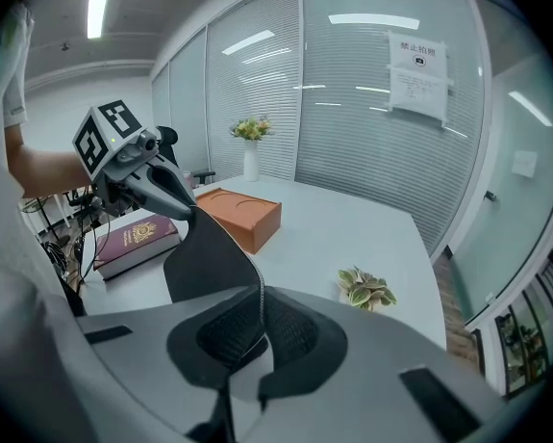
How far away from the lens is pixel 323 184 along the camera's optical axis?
952 millimetres

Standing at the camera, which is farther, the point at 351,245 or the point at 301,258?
the point at 351,245

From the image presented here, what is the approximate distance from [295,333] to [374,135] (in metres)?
0.97

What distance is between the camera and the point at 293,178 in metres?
1.03

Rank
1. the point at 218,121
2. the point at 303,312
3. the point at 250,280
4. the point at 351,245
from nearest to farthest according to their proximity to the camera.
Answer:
the point at 303,312
the point at 250,280
the point at 351,245
the point at 218,121

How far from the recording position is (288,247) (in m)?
0.36

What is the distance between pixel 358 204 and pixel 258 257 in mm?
538

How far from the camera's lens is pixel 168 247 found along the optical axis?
0.31 meters

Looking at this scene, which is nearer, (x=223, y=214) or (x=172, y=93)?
(x=223, y=214)

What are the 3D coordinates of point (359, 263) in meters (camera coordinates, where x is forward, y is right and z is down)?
(0.325, 0.201, 0.102)

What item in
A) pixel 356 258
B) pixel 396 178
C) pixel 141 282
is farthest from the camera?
pixel 396 178

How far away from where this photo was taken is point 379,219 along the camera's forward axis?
1.703 feet

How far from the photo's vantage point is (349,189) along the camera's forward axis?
0.88 meters

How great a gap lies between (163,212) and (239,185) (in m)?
0.61

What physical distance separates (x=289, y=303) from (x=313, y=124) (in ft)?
3.32

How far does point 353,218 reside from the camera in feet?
1.69

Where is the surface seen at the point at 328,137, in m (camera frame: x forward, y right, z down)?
(0.802, 0.331, -0.519)

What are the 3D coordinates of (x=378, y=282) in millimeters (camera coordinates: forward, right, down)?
(197, 161, 97)

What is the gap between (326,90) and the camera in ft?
2.19

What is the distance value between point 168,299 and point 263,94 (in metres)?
1.26

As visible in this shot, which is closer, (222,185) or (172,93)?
(222,185)

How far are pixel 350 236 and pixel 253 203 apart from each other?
305 millimetres

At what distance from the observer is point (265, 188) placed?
0.72 meters
